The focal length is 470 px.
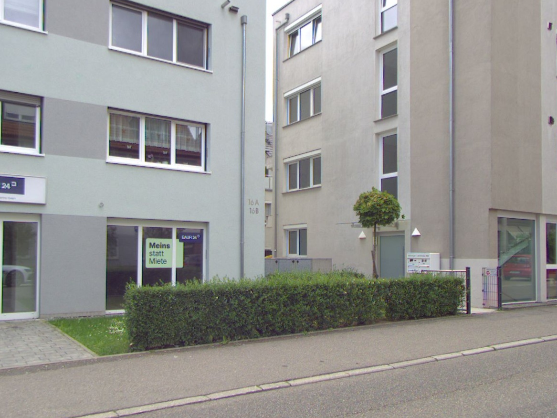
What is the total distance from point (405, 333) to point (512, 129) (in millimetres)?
8171

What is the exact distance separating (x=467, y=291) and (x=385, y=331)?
221 inches

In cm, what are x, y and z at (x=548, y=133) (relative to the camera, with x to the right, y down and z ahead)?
(812, -217, 1538)

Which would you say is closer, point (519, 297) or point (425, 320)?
point (425, 320)

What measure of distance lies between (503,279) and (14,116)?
49.4ft

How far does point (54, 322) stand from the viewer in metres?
8.99

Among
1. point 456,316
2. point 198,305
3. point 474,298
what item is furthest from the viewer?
point 474,298

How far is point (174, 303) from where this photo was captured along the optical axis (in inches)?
286

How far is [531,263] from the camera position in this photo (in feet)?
48.5

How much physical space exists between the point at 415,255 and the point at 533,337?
17.1 feet

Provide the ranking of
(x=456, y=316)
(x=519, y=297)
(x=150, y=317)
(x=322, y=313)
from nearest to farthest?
(x=150, y=317)
(x=322, y=313)
(x=456, y=316)
(x=519, y=297)

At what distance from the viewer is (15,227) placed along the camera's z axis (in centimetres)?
1164

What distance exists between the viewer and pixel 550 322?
1059cm

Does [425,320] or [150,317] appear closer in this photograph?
[150,317]

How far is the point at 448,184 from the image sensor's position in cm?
1401

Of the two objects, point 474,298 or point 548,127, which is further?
point 548,127

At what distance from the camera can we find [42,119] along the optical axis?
10.5m

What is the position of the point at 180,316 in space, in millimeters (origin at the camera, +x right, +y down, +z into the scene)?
(-1602, 1680, 7418)

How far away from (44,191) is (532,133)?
13590 millimetres

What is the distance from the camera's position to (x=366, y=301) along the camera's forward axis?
9.81 m

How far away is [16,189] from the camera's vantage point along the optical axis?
9999 millimetres

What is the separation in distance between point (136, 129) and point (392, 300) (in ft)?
24.5

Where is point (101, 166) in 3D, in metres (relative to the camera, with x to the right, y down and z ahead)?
(-4.38, -1.00, 11.28)
